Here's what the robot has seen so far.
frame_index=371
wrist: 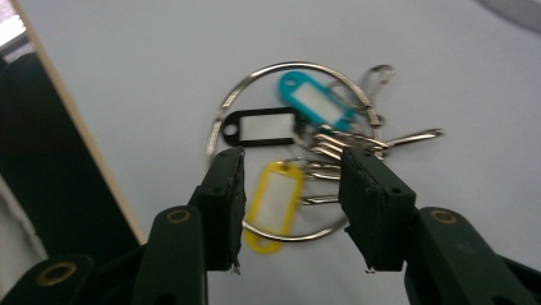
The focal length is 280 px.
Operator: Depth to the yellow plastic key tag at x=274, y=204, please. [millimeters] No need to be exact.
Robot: roughly 143 millimetres
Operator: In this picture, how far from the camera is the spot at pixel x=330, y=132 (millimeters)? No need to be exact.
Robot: roughly 148 millimetres
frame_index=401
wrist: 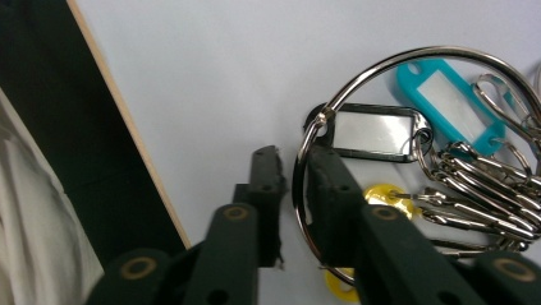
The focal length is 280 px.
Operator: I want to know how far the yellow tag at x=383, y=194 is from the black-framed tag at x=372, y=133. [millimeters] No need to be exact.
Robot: roughly 24 millimetres
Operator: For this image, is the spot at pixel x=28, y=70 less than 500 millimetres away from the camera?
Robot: yes
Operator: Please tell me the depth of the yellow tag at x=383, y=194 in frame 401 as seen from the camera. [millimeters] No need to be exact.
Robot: roughly 108 millimetres
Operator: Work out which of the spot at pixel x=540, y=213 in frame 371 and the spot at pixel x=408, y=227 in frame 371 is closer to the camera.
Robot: the spot at pixel x=408, y=227 in frame 371
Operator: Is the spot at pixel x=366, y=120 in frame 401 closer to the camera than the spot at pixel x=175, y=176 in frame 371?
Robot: yes
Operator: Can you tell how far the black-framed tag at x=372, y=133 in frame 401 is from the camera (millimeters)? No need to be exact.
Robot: roughly 110 millimetres
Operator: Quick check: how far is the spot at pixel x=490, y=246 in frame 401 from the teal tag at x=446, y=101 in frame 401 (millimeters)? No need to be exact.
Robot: roughly 56 millimetres
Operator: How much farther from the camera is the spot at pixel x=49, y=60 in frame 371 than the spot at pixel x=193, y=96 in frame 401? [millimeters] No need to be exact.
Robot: 59 millimetres
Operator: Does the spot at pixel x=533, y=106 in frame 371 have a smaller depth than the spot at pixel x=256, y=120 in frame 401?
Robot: no
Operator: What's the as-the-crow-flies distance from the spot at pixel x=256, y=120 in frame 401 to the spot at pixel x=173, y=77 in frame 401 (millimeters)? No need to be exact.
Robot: roughly 44 millimetres
